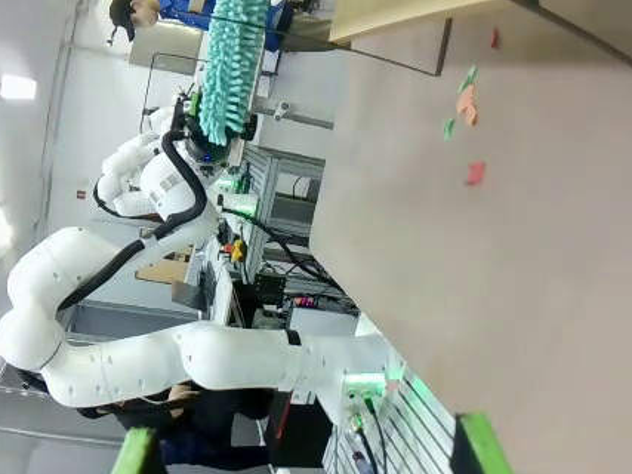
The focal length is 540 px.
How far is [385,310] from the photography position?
75.1 centimetres

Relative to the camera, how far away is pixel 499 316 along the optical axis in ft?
1.672

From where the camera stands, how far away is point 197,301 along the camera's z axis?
314.5 centimetres

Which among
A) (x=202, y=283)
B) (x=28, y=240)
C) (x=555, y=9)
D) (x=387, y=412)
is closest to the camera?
(x=555, y=9)

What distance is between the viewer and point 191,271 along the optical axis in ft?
11.042

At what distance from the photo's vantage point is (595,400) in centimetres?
36.7

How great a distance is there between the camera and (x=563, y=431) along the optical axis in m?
0.392

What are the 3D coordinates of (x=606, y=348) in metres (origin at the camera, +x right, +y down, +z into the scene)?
(0.229, 0.082, 0.370)

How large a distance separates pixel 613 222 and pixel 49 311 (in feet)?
2.814

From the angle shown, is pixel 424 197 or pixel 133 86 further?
pixel 133 86

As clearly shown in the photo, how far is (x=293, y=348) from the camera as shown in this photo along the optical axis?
0.948 meters

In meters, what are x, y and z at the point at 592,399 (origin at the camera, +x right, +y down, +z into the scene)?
(0.222, 0.123, 0.370)

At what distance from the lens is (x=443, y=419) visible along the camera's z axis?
2.626ft

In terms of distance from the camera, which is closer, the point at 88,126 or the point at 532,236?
the point at 532,236

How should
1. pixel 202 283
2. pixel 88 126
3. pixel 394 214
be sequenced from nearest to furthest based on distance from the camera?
pixel 394 214
pixel 202 283
pixel 88 126

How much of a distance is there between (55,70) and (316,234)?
5.226 metres

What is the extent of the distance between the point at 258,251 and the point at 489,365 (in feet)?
6.457

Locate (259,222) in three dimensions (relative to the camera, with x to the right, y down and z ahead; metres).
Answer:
(-0.252, -0.064, 2.393)

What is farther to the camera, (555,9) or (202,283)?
(202,283)

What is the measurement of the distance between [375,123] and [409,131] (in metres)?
0.137

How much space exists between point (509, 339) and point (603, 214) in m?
0.156

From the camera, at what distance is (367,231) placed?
2.805ft

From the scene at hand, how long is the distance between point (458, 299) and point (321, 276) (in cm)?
201.1
